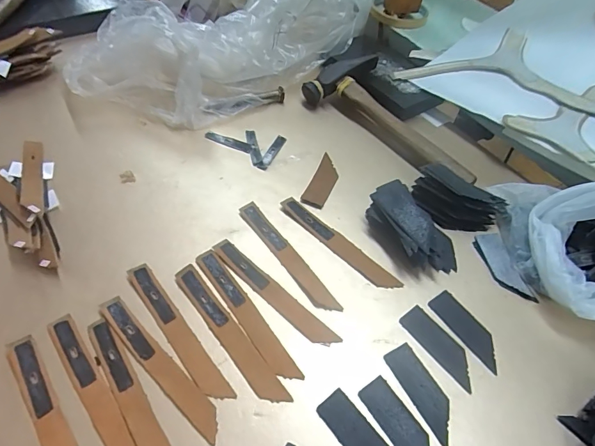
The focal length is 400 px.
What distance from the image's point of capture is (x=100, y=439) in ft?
0.793

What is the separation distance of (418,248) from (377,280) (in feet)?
0.139

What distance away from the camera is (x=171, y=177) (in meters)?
0.385

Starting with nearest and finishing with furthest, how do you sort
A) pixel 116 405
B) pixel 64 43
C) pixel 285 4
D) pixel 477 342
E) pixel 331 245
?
pixel 116 405 < pixel 477 342 < pixel 331 245 < pixel 285 4 < pixel 64 43

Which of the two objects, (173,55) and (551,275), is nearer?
(551,275)

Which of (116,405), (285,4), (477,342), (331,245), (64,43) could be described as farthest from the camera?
(64,43)

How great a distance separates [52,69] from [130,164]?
206 mm

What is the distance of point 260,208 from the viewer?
36.5cm

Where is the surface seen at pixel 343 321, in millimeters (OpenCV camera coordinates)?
(35, 75, 302)

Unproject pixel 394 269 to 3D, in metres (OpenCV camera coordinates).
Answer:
(0.081, 0.039, 0.335)

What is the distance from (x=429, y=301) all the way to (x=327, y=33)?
13.94 inches

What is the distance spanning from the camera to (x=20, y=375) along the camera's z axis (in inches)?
10.29

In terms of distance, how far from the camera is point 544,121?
403 millimetres

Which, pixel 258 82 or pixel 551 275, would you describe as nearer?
pixel 551 275

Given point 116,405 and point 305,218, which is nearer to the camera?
point 116,405

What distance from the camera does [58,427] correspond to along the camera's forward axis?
0.244 metres

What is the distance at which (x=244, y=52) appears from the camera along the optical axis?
0.431 m

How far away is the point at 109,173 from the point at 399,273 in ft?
0.941

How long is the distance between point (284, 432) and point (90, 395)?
0.127 metres

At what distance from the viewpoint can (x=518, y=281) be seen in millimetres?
332

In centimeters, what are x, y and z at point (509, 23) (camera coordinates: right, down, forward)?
(25.8, -24.3, 48.5)

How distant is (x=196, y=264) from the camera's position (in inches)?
12.74

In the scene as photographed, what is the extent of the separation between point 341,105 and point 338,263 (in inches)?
8.43
